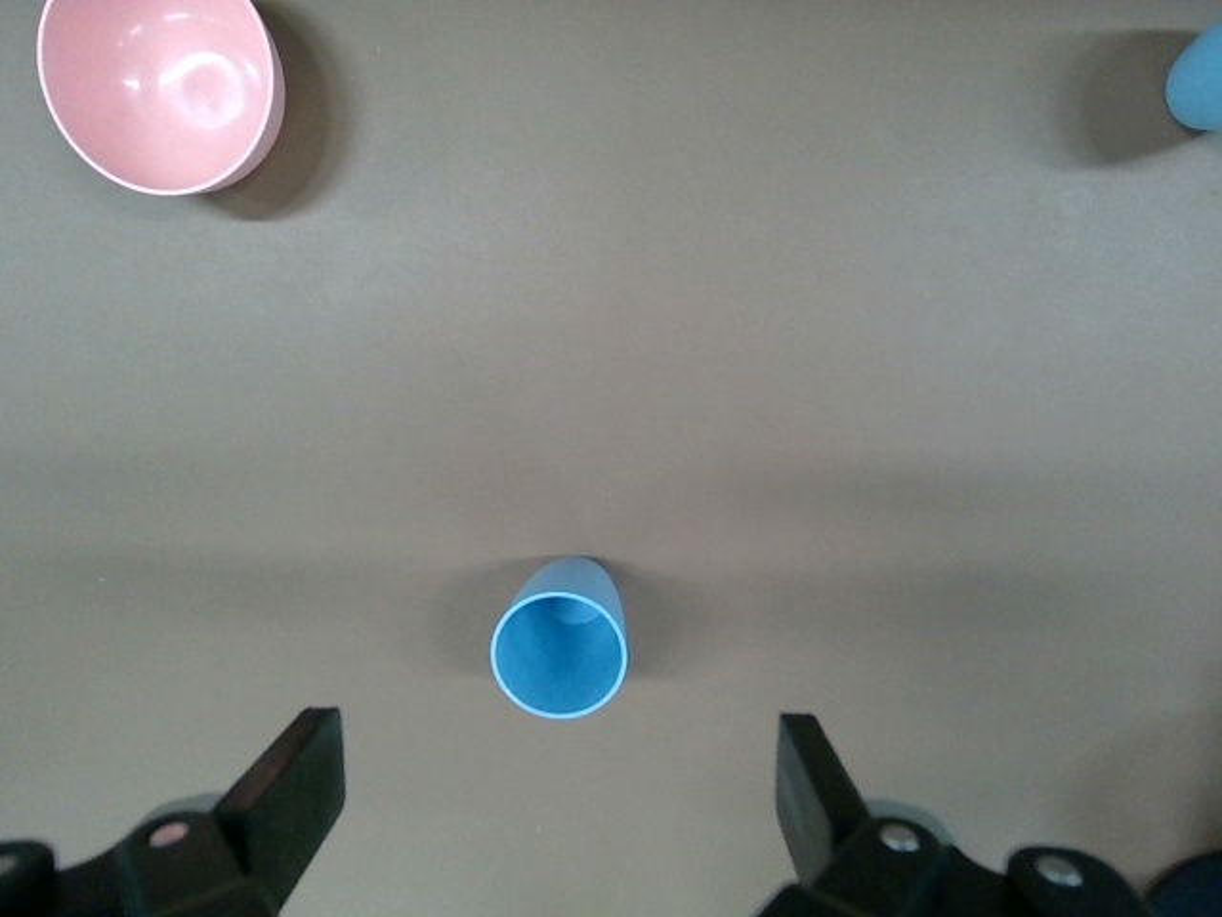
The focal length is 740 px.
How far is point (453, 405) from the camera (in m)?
0.501
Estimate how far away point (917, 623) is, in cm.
52.1
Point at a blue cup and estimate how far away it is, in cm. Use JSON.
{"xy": [562, 635], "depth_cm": 50.4}
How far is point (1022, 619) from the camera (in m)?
0.517
